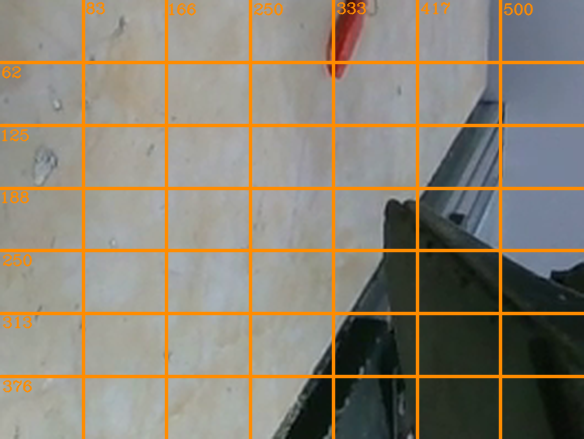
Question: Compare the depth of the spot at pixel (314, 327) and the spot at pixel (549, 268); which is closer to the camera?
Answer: The spot at pixel (314, 327) is closer.

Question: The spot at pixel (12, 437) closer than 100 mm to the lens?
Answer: no

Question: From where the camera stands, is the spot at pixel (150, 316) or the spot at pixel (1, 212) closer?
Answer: Should be the spot at pixel (1, 212).

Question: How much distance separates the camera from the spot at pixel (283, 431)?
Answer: Close to 411 mm.

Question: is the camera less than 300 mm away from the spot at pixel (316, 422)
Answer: no

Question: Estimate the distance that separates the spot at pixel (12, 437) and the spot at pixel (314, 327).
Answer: It's about 210 mm.

